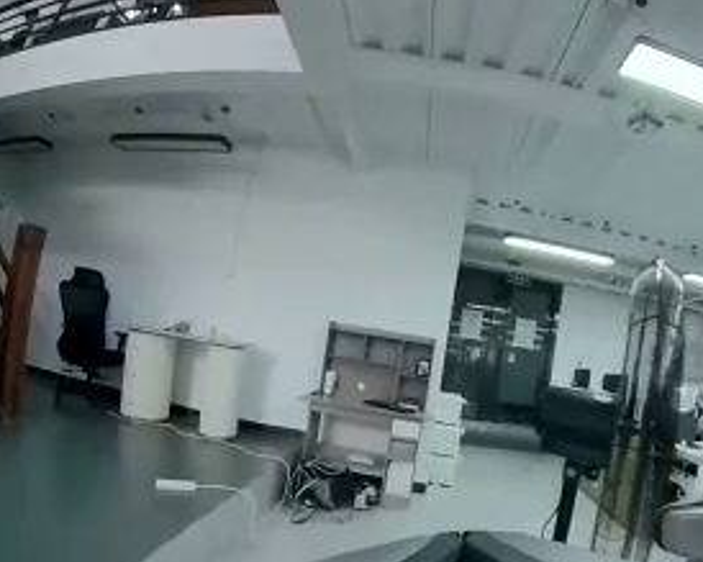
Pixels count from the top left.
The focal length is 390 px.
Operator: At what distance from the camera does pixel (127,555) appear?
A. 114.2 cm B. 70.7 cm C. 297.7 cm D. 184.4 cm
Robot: A
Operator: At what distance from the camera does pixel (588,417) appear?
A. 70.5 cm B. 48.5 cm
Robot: A
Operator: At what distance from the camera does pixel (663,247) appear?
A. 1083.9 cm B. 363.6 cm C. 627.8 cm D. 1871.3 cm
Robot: B
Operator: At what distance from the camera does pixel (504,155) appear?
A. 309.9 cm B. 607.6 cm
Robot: A
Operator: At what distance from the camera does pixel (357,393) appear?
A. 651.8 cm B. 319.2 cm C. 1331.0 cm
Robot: B
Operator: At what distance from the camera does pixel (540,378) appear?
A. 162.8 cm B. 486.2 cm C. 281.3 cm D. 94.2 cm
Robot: B
